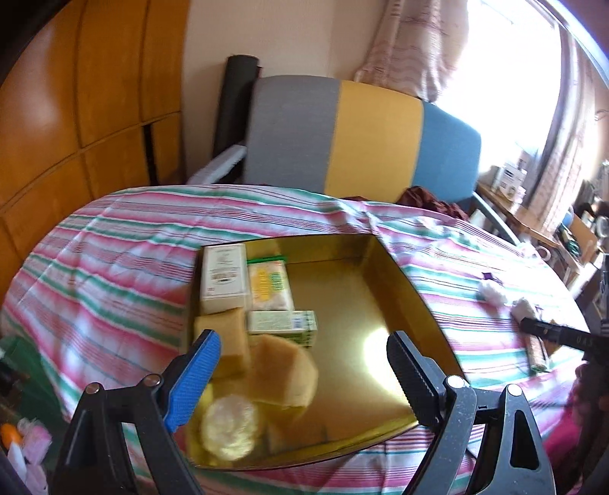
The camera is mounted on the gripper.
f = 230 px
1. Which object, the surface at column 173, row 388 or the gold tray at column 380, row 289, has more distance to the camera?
the gold tray at column 380, row 289
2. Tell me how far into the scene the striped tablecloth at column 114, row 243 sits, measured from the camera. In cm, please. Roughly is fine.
37 cm
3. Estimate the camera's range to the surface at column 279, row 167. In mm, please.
963 mm
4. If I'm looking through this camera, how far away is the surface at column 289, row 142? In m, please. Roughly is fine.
0.90 m
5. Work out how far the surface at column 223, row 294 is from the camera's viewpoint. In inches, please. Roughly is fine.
10 in
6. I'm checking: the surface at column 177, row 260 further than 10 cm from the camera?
yes
